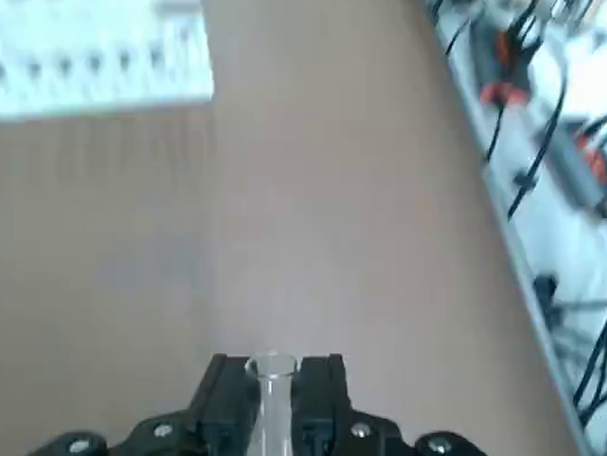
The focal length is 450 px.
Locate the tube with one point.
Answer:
(270, 420)

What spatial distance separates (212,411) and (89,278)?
0.312 metres

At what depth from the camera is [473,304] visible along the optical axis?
39.9 centimetres

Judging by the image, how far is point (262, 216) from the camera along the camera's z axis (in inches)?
16.24

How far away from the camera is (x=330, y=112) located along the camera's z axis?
0.461m

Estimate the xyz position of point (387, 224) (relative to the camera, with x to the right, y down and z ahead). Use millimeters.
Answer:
(78, -3, 421)

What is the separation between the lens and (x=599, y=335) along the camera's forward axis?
393 mm

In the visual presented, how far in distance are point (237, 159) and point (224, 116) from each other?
0.050m

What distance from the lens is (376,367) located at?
372 mm

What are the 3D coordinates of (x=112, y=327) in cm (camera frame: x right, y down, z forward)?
(-15.6, 8.1, 36.5)

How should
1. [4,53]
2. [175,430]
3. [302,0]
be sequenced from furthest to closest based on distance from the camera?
1. [302,0]
2. [4,53]
3. [175,430]

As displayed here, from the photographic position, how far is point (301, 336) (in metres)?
0.376

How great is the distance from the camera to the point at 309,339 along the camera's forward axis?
37.5 centimetres

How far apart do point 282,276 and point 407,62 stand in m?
0.279

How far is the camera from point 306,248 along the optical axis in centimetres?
40.5

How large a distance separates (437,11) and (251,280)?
1.263 feet

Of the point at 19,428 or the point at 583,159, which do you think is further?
the point at 583,159

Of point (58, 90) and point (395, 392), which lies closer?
point (395, 392)
